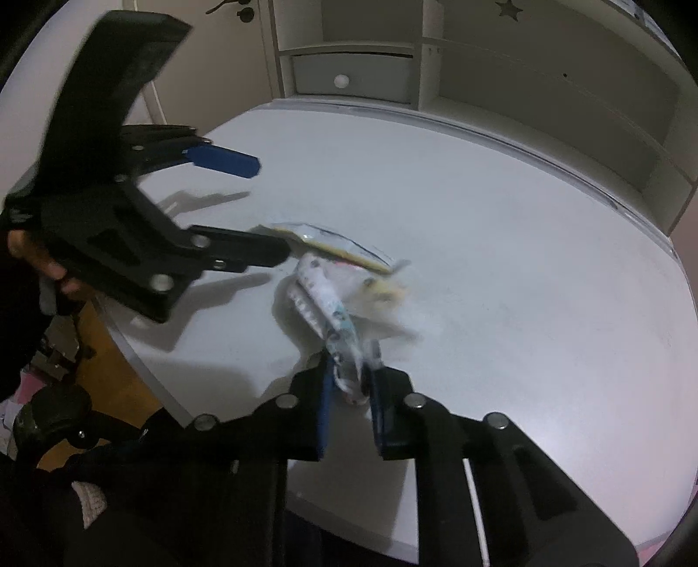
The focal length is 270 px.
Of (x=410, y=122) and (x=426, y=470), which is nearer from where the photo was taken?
(x=426, y=470)

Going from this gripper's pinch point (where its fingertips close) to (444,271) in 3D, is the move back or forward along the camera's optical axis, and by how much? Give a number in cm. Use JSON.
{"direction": "forward", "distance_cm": 2.8}

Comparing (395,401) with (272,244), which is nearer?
(395,401)

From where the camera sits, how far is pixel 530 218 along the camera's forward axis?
18.8cm

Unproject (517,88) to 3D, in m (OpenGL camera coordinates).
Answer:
(0.294, 0.348, -0.299)

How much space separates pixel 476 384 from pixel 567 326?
83 mm

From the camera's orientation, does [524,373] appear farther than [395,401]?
Yes

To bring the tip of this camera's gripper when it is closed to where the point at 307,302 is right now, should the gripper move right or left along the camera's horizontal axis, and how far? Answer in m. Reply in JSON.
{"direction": "left", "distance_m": 0.021}

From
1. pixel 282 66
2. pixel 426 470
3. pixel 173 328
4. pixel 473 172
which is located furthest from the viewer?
pixel 282 66

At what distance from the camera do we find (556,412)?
10.0 cm

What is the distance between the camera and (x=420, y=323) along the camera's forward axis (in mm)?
138

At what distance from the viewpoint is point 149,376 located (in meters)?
0.12

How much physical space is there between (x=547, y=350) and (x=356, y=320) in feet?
0.38

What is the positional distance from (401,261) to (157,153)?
167mm

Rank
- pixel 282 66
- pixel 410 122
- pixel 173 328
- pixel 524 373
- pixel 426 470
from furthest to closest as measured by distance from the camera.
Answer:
pixel 282 66
pixel 410 122
pixel 173 328
pixel 524 373
pixel 426 470

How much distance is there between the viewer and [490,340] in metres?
0.13

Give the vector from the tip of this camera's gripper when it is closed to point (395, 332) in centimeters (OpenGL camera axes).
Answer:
(2.3, 1.3, -0.6)

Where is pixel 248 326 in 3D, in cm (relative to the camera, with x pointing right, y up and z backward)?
(-5.6, -2.1, -13.9)

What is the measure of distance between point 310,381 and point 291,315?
0.06 m

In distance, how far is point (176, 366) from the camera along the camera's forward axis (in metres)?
0.12

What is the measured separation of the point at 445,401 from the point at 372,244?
105 mm

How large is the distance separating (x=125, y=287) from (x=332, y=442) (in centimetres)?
10.8

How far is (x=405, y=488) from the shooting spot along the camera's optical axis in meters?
0.09

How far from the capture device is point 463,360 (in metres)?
0.12

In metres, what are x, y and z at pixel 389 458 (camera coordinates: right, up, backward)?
(0.012, -0.051, -0.067)

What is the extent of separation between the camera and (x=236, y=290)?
15.3 cm

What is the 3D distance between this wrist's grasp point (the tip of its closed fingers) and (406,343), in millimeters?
29
